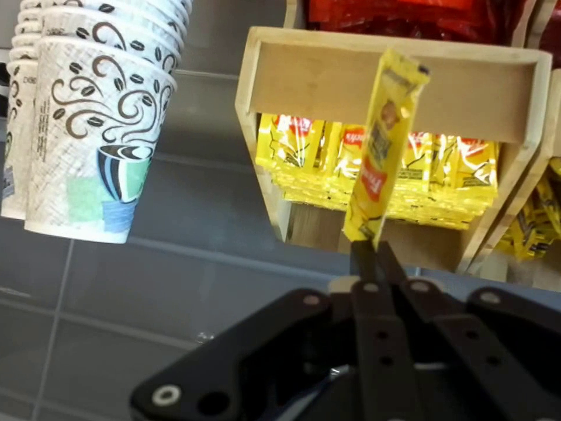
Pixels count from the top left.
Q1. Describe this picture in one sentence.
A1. A black gripper holds a slim yellow packet in front of a wooden bin of similar packets, with stacks of paper cups to the left.

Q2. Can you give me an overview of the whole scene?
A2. A black gripper at the bottom holds up a narrow yellow packet in front of a wooden holder filled with more yellow packets, with red packaging visible above. On the left are stacked white paper cups printed with brown swirls and a coffee cup design. Dark grey tiles fill much of the background.

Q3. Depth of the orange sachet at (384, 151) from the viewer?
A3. Approx. 0.140 meters.

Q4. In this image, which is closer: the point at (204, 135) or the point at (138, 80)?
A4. The point at (138, 80).

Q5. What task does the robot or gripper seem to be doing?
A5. It seems to be taking a yellow packet from a wooden bin or putting one back.

